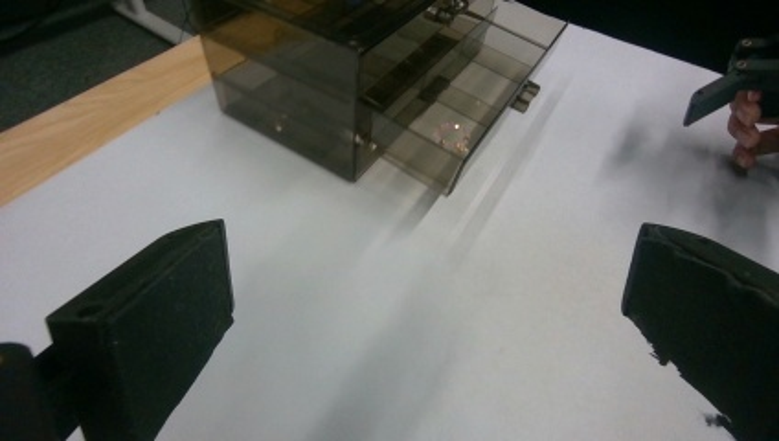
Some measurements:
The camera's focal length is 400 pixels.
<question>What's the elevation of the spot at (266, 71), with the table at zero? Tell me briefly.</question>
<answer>The spot at (266, 71) is 62 millimeters above the table.</answer>
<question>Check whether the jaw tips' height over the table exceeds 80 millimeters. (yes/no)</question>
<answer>yes</answer>
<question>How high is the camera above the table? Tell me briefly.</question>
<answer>The lens's height over the table is 222 millimeters.</answer>
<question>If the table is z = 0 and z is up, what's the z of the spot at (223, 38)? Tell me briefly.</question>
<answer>Measured up from the table, the spot at (223, 38) is at 72 millimeters.</answer>
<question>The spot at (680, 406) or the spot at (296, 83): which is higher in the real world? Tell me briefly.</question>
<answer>Of the spot at (680, 406) and the spot at (296, 83), the spot at (296, 83) is higher.</answer>
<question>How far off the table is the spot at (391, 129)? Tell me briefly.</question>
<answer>Relative to the table, the height of the spot at (391, 129) is 57 millimeters.</answer>
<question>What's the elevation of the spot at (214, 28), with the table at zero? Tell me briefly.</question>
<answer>The spot at (214, 28) is 76 millimeters above the table.</answer>
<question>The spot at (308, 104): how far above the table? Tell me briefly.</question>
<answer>Measured up from the table, the spot at (308, 104) is at 53 millimeters.</answer>
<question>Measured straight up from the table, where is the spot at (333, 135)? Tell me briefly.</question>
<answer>Relative to the table, the height of the spot at (333, 135) is 37 millimeters.</answer>
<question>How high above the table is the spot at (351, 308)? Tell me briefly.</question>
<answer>Measured up from the table, the spot at (351, 308) is at 0 millimeters.</answer>
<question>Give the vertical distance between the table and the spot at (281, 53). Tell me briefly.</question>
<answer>Relative to the table, the height of the spot at (281, 53) is 81 millimeters.</answer>
